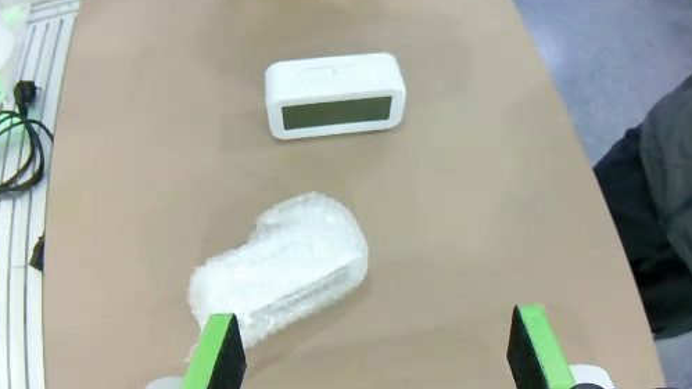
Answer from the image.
[request] Depth to the bare clock at (336,97), please. Use mm. Answer in JSON.
[reply] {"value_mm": 473}
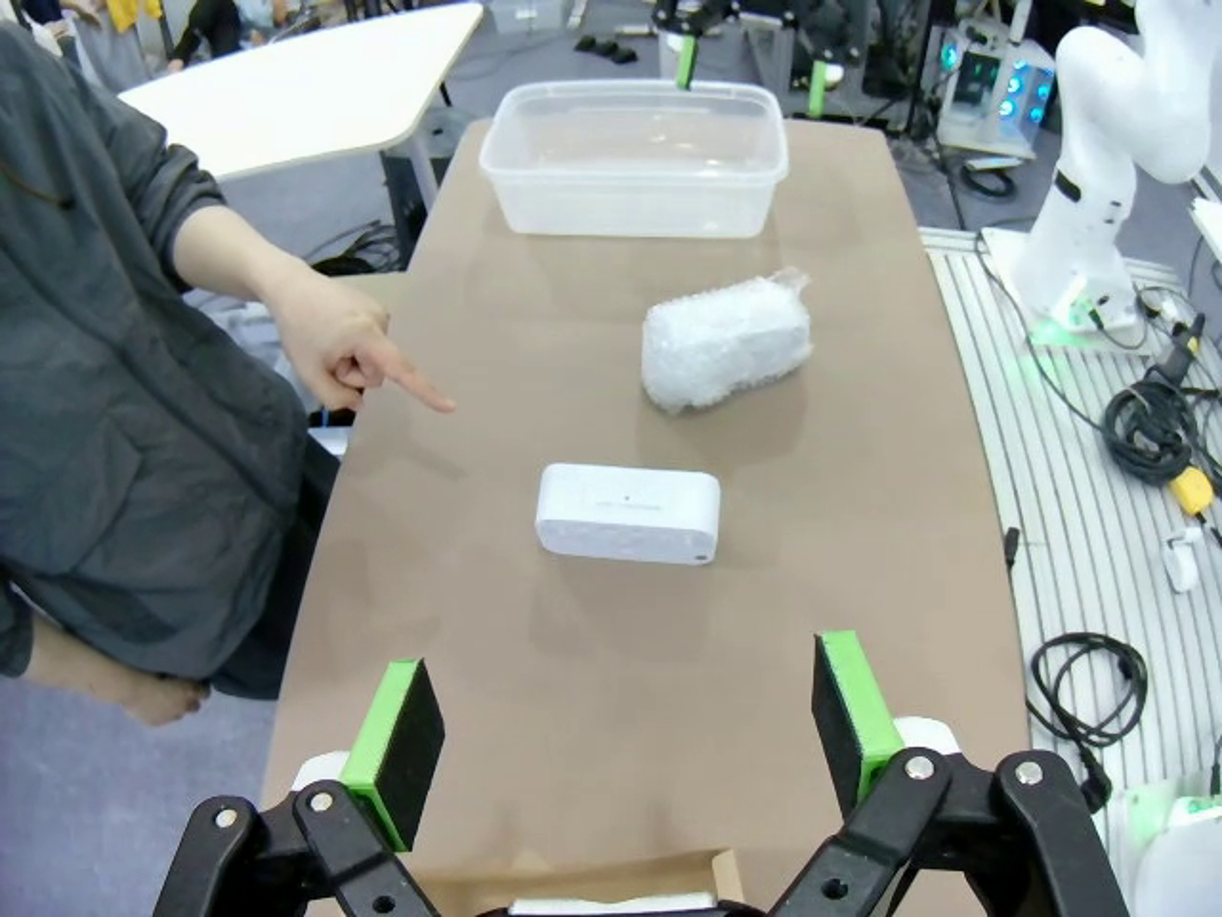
[request] Depth to the white clock at (629,512), please. Use mm. Answer in JSON.
[reply] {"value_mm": 495}
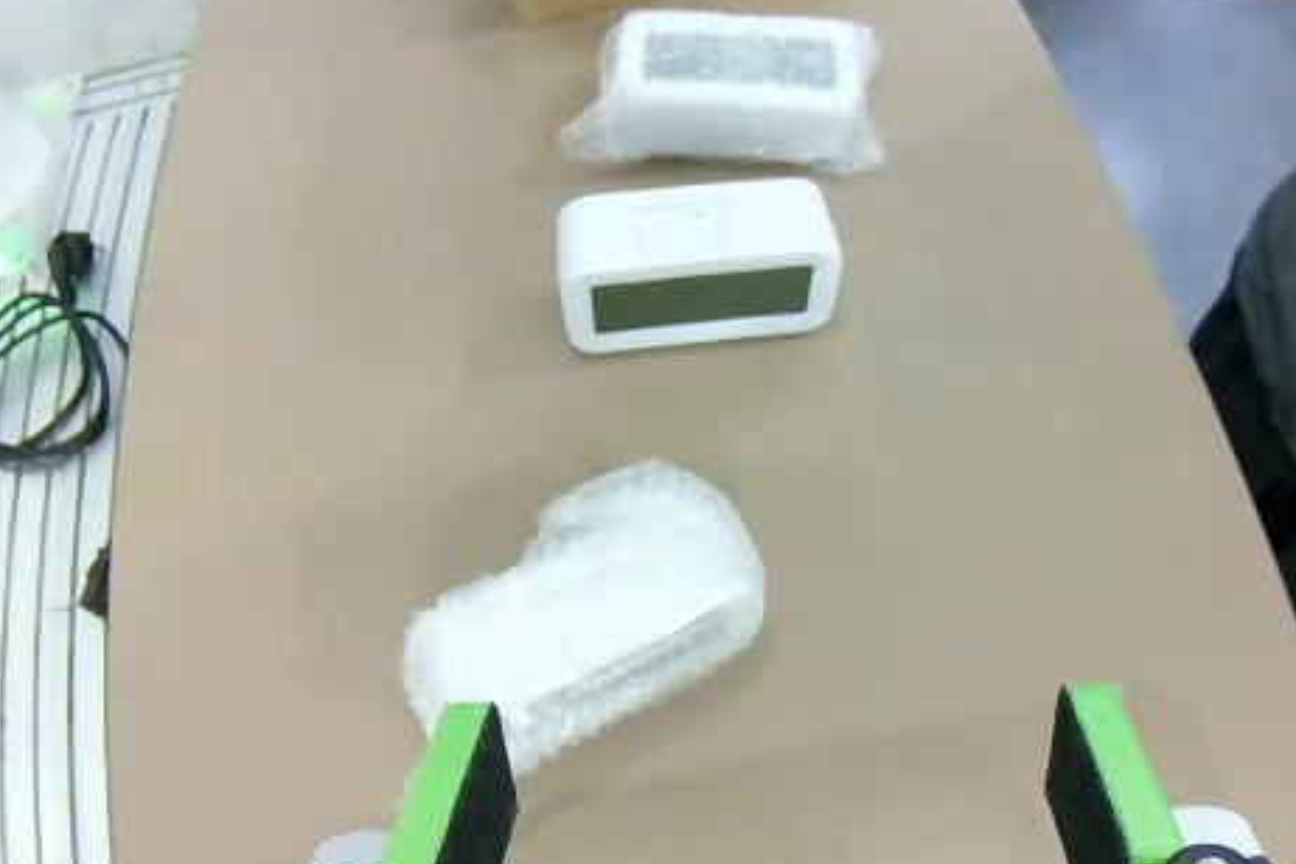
[request] Depth to the bubble-wrapped clock at (722,85), please. Use mm. Answer in JSON.
[reply] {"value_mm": 544}
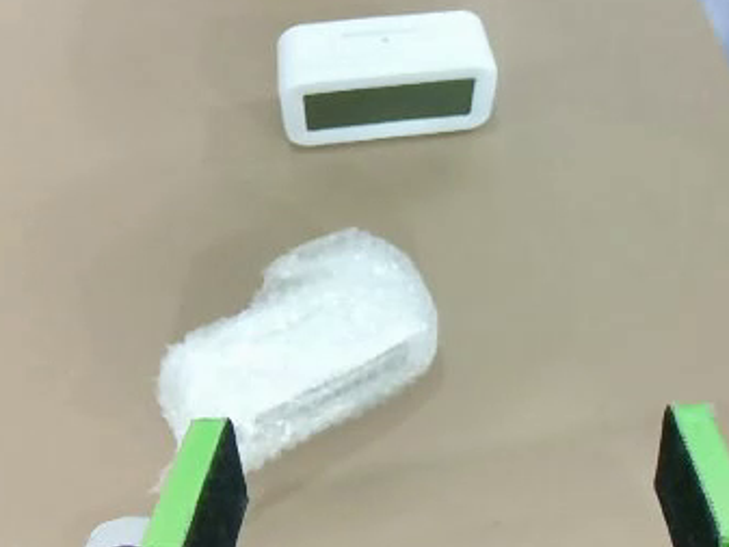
[request] Depth to the wrapped clock at (303,351), please. Use mm. Answer in JSON.
[reply] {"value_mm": 377}
